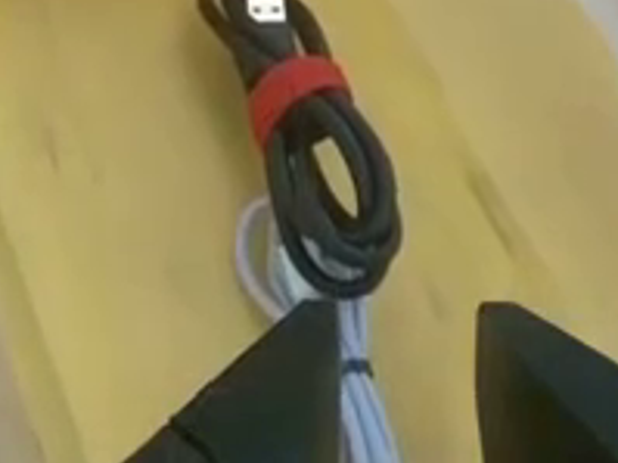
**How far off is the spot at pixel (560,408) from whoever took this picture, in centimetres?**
8.0 centimetres

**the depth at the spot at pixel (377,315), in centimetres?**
30.6 centimetres

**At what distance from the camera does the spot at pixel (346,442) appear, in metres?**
0.258 metres

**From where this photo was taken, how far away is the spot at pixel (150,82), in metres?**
0.323 metres

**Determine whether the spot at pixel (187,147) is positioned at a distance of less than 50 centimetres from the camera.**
yes

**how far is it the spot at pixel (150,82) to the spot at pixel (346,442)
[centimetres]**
13.4 centimetres

